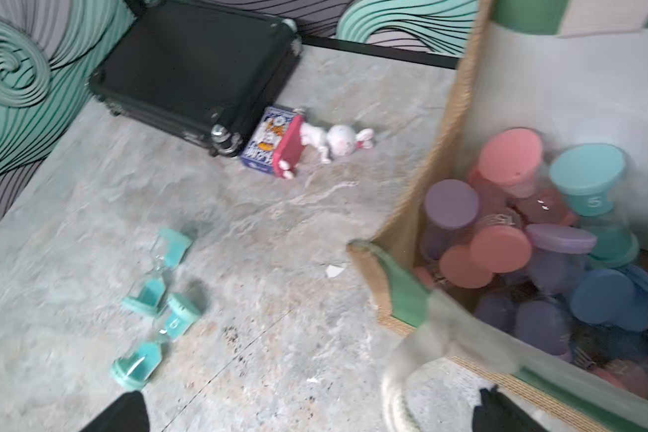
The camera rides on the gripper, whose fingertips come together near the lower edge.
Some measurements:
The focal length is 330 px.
The canvas bag at <646, 124> — how much sideways and how much up or down to line up? Roughly is fine. -> Roughly 21 cm right and 5 cm up.
How far does the arm still need to advance before the fingertips are even with the canvas bag at <646, 124>? Roughly is fine. -> Approximately 15 cm.
